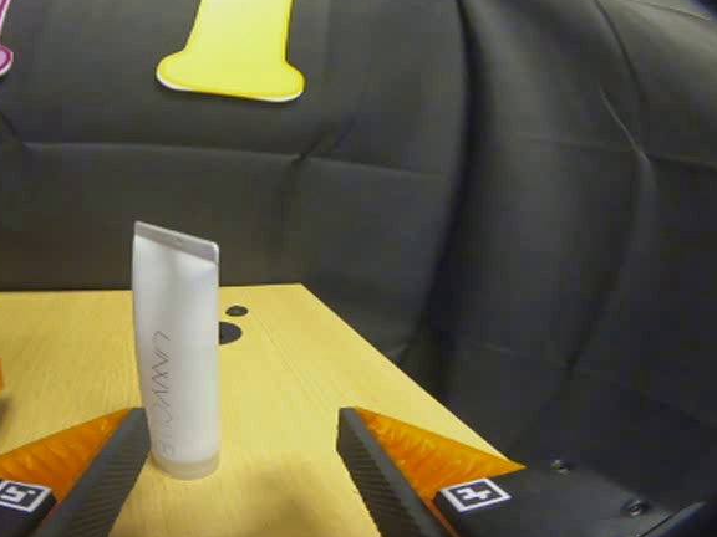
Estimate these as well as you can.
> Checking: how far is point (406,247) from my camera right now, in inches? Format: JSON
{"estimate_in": 26}
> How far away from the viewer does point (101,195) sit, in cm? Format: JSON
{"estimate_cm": 34}
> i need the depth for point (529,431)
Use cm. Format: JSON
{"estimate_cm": 64}
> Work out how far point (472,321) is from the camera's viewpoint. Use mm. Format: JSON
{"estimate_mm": 701}
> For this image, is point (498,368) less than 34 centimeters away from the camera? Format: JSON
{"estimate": false}
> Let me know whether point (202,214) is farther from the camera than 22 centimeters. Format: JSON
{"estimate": true}
